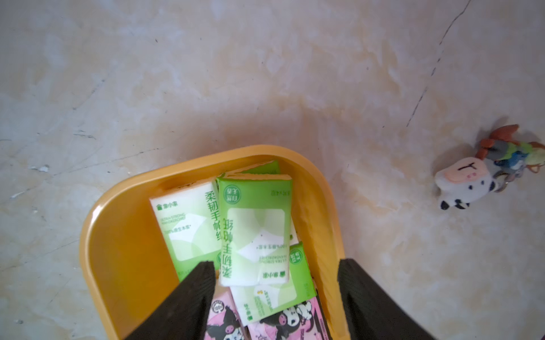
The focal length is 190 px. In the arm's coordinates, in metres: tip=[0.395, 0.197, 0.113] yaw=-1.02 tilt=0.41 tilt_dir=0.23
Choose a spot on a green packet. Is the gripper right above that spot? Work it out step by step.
Green packet: at (255, 229)
Spot straight below the gripper: (266, 241)
Gap right in the image ≈ -0.008 m
Gap up in the image ≈ 0.008 m
Image right, in the arm's axes = (cos(yaw), sin(yaw)) = (cos(-1.02), sin(-1.02)) = (0.523, -0.852)
Image up, in the arm's axes = (-sin(yaw), cos(yaw)) = (0.852, 0.523)
Move = gap right × image right + gap up × image up = -0.008 × (0.523, -0.852) + 0.008 × (0.852, 0.523) = (0.003, 0.011) m
New position = tip + move = (0.395, 0.197) + (0.003, 0.011) = (0.398, 0.208) m
Length of the move = √(0.003² + 0.011²) = 0.011 m
Lined up (within 0.02 m)? 0.011 < 0.02, so yes
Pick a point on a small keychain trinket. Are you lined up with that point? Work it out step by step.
Small keychain trinket: at (477, 173)
Spot straight below the gripper: (266, 241)
Gap right in the image ≈ 0.211 m
Gap up in the image ≈ 0.039 m
Image right, in the arm's axes = (cos(yaw), sin(yaw)) = (cos(-1.02), sin(-1.02)) = (0.523, -0.852)
Image up, in the arm's axes = (-sin(yaw), cos(yaw)) = (0.852, 0.523)
Move = gap right × image right + gap up × image up = 0.211 × (0.523, -0.852) + 0.039 × (0.852, 0.523) = (0.144, -0.159) m
New position = tip + move = (0.395, 0.197) + (0.144, -0.159) = (0.539, 0.038) m
Length of the move = √(0.144² + (-0.159)²) = 0.215 m
Lined up (within 0.02 m)? 0.215 ≥ 0.02, so no
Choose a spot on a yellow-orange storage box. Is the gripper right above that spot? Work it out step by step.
Yellow-orange storage box: at (117, 206)
Spot straight below the gripper: (266, 241)
Gap right in the image ≈ -0.096 m
Gap up in the image ≈ 0.025 m
Image right, in the arm's axes = (cos(yaw), sin(yaw)) = (cos(-1.02), sin(-1.02)) = (0.523, -0.852)
Image up, in the arm's axes = (-sin(yaw), cos(yaw)) = (0.852, 0.523)
Move = gap right × image right + gap up × image up = -0.096 × (0.523, -0.852) + 0.025 × (0.852, 0.523) = (-0.029, 0.095) m
New position = tip + move = (0.395, 0.197) + (-0.029, 0.095) = (0.366, 0.292) m
Length of the move = √((-0.029)² + 0.095²) = 0.099 m
Lined up (within 0.02 m)? 0.099 ≥ 0.02, so no
